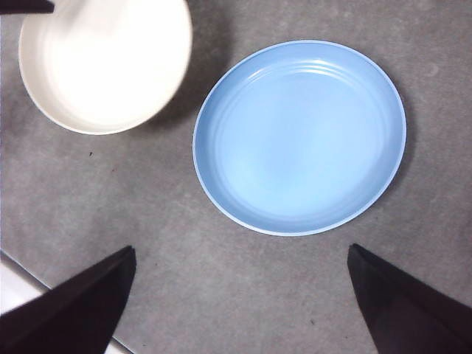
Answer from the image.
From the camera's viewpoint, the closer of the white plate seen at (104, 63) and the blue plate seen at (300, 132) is the blue plate.
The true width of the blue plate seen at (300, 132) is 0.197 meters.
